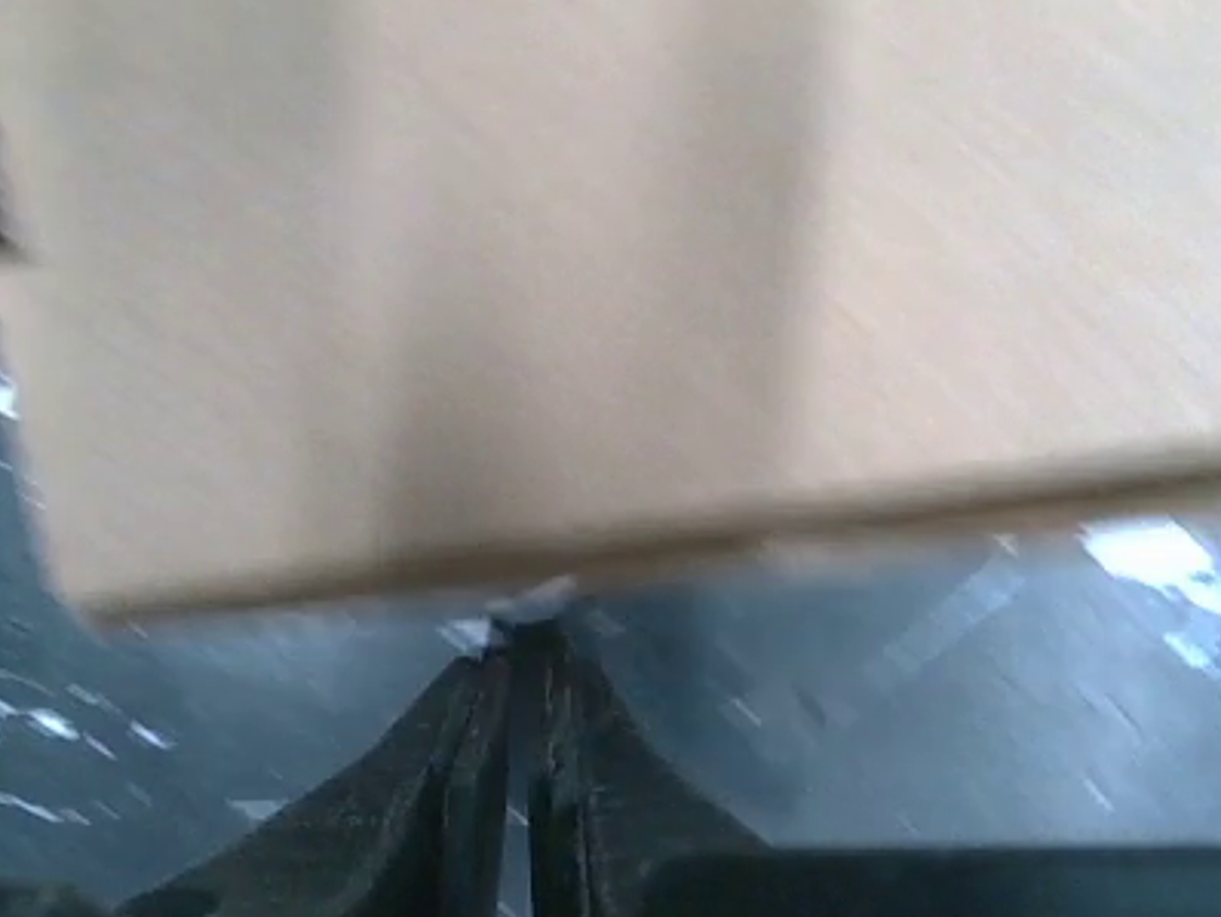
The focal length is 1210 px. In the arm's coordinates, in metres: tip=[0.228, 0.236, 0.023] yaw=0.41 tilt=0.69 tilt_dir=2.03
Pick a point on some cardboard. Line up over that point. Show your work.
Cardboard: pixel (519, 188)
Spot straight below the gripper: (518, 659)
Gap right in the image ≈ 0.004 m
Gap up in the image ≈ 0.055 m
Image right, in the arm's axes = (cos(yaw), sin(yaw)) = (cos(0.41), sin(0.41)) = (0.917, 0.399)
Image up, in the arm's axes = (-sin(yaw), cos(yaw)) = (-0.399, 0.917)
Move = gap right × image right + gap up × image up = 0.004 × (0.917, 0.399) + 0.055 × (-0.399, 0.917) = (-0.018, 0.052) m
Goal = tip + move = (0.228, 0.236) + (-0.018, 0.052) = (0.210, 0.288) m
Length of the move = √((-0.018)² + 0.052²) = 0.055 m
Lined up to begin with (within 0.02 m)? 0.055 ≥ 0.02, so no
